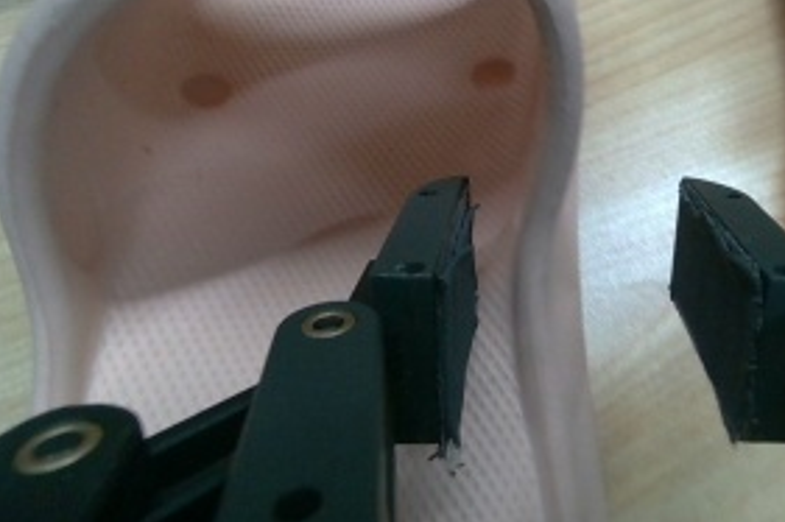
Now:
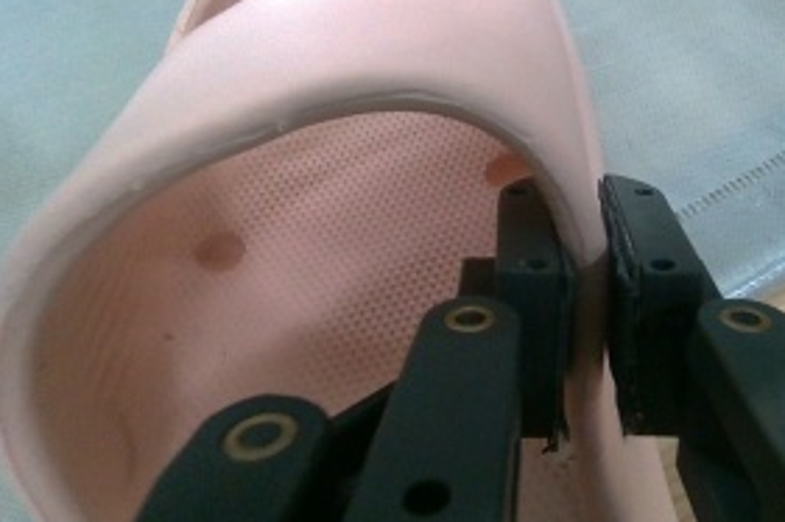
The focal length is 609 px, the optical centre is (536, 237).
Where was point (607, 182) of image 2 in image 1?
on the gripper
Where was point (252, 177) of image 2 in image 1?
out of view
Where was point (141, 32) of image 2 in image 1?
out of view
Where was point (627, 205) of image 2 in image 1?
on the gripper
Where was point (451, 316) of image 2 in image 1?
on the gripper
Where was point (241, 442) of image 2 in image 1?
on the gripper
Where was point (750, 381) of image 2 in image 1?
on the gripper
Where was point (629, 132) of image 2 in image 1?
out of view
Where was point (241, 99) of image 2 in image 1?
out of view
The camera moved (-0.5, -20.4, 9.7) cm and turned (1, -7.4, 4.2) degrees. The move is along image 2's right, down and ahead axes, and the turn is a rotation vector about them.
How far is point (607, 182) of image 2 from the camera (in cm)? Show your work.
In image 1: it moves with the camera, so can't triangulate
Estimated depth ≈ 10.9 cm
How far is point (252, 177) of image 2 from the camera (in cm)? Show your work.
In image 1: out of view, so can't triangulate
Estimated depth ≈ 14.4 cm
